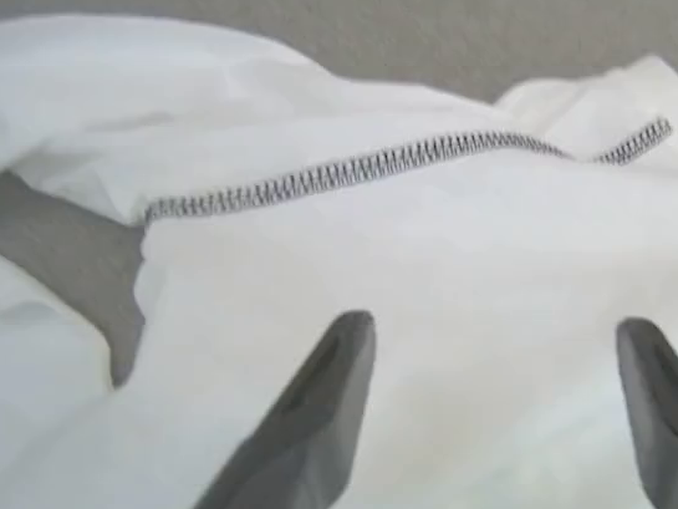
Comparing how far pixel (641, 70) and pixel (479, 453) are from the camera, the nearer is pixel (479, 453).
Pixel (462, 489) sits 16.0 centimetres from the camera.
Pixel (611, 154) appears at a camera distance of 21.0 centimetres.
